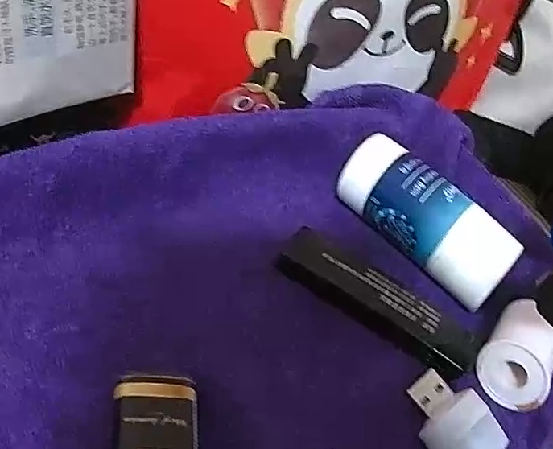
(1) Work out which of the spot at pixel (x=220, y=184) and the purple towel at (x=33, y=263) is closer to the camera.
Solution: In this photo, of the spot at pixel (x=220, y=184) and the purple towel at (x=33, y=263), the one closer to the camera is the purple towel at (x=33, y=263).
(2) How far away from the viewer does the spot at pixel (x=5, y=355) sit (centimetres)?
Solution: The range from the camera to the spot at pixel (x=5, y=355) is 12.5 centimetres.
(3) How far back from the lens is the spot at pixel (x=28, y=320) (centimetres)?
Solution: The z-distance from the camera to the spot at pixel (x=28, y=320) is 13.5 centimetres.
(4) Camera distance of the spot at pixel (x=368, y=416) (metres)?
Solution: The z-distance from the camera to the spot at pixel (x=368, y=416) is 0.143 metres.
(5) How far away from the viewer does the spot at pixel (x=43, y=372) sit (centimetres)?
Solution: Seen from the camera, the spot at pixel (x=43, y=372) lies at a depth of 12.4 centimetres.
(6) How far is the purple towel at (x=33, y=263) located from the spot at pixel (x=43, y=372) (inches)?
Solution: Measured in 3D, the distance from the purple towel at (x=33, y=263) to the spot at pixel (x=43, y=372) is 1.6 inches.
